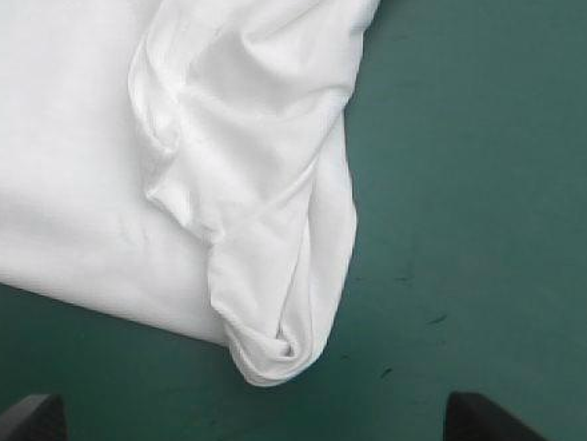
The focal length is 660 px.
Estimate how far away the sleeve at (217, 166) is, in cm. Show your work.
Physical size ≈ 8.8 cm
Endpoints: (143, 156), (350, 185)
Apparent size = sqrt((350 - 143)^2 + (185 - 156)^2) = 209 px
Depth = focal length * physical size / apparent size = 660 * 8.8 / 209 = 27.8 cm
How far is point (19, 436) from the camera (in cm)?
10.0
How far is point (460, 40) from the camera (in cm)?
29.6
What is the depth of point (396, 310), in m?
0.289
